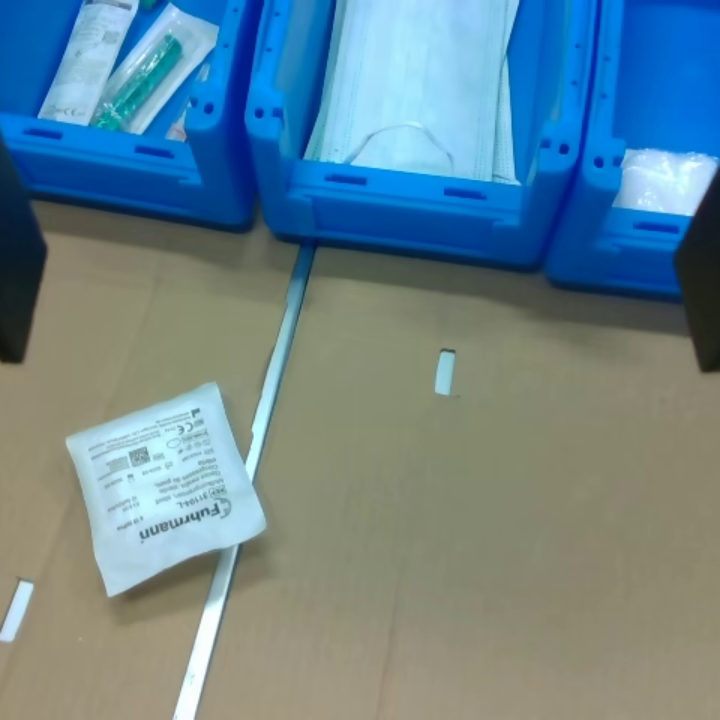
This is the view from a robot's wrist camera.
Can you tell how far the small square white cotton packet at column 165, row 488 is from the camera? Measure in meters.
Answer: 0.409 m
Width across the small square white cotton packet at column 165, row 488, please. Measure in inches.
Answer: 2.8 in
